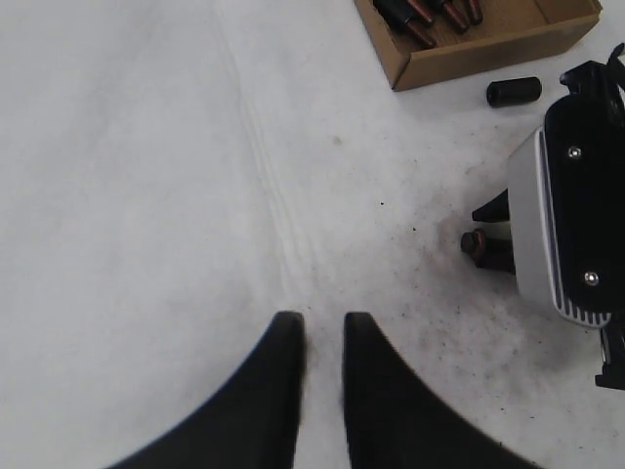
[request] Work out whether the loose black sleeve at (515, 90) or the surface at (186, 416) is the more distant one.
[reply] From the camera's viewpoint, the farther of the loose black sleeve at (515, 90) and the surface at (186, 416) is the loose black sleeve at (515, 90).
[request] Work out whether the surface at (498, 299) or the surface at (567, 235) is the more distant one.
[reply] From the camera's viewpoint, the farther of the surface at (498, 299) and the surface at (567, 235) is the surface at (498, 299).
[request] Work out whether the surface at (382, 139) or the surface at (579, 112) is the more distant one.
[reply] From the camera's viewpoint, the farther of the surface at (382, 139) and the surface at (579, 112) is the surface at (382, 139).
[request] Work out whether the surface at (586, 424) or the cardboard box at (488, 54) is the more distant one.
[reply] From the camera's viewpoint, the farther of the surface at (586, 424) and the cardboard box at (488, 54) is the cardboard box at (488, 54).
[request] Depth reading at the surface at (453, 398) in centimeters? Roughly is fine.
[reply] The camera is separated from the surface at (453, 398) by 28 cm.
